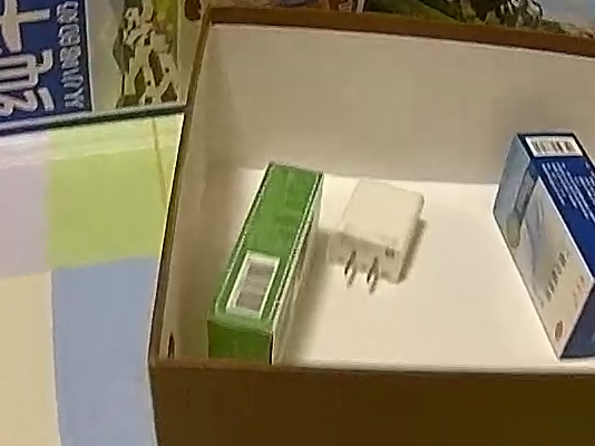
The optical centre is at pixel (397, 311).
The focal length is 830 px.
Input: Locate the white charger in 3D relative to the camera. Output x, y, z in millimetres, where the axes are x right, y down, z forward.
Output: (6, -19, 458)
